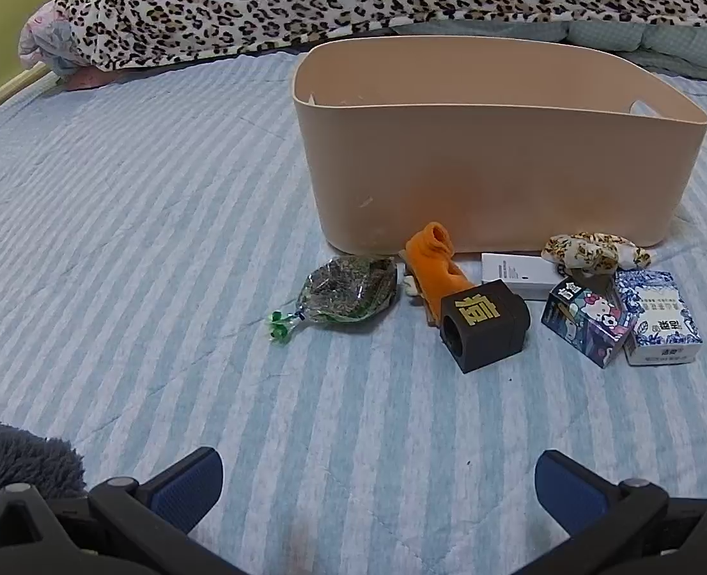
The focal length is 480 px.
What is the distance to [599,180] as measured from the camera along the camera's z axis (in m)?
0.273

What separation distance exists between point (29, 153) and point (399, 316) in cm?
65.1

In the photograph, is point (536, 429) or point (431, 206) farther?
point (431, 206)

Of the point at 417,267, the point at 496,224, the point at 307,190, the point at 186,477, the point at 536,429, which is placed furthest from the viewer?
the point at 307,190

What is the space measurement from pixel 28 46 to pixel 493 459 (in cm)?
110.6

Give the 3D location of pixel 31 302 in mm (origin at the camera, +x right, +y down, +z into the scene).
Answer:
(-271, 5, 335)

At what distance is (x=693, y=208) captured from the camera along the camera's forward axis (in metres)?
0.356

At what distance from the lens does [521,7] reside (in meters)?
0.635

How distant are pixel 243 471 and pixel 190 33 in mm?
779

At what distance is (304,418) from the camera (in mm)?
242

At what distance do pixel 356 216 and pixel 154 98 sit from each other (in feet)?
1.808

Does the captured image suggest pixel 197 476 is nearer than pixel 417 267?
Yes

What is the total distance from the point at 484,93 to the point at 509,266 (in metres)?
0.220

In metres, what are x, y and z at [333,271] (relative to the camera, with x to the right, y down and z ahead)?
(-0.013, -0.010, 0.297)

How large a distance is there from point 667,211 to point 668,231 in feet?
0.166

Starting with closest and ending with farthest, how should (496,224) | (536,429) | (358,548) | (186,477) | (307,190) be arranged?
(186,477) → (358,548) → (536,429) → (496,224) → (307,190)

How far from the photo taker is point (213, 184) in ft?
1.393

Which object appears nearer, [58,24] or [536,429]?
[536,429]

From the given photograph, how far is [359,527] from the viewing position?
196 mm

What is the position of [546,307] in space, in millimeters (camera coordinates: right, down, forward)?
(114, 11, 266)

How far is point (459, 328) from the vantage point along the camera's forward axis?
24.3cm

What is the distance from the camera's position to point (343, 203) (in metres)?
0.299

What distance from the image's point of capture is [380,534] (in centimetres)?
19.4
